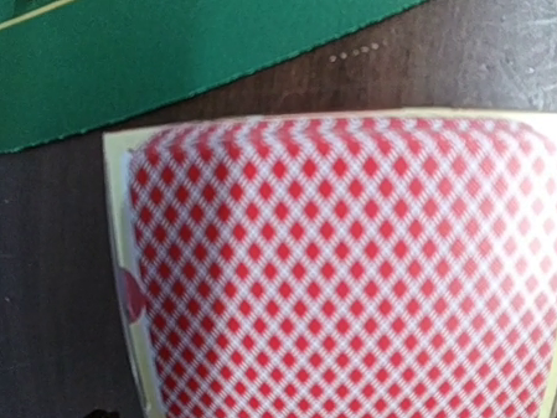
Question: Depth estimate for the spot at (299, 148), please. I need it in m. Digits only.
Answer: 0.054

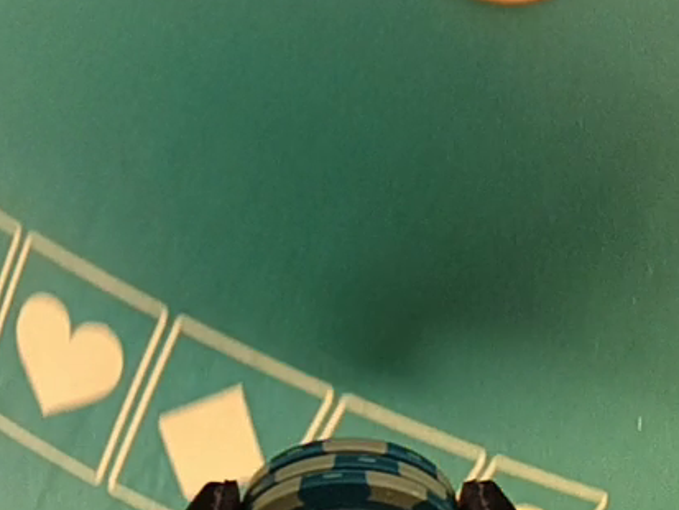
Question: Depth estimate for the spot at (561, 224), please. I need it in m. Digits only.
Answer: 0.133

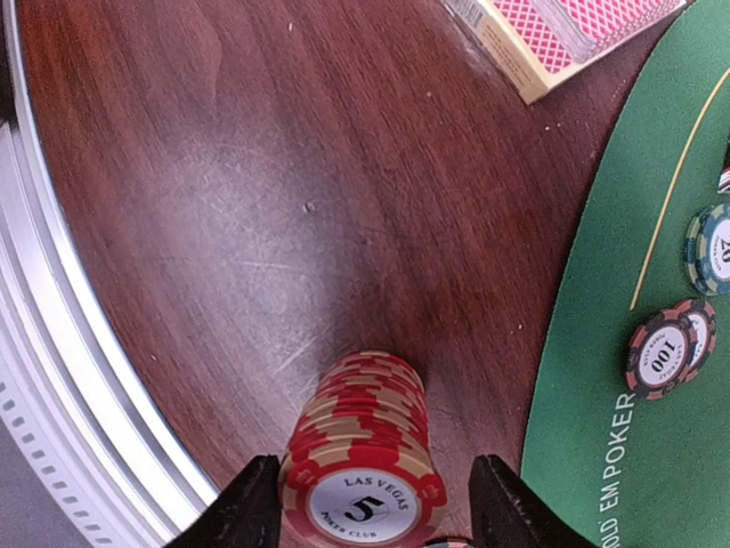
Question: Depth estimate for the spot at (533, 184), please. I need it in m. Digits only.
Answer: 0.127

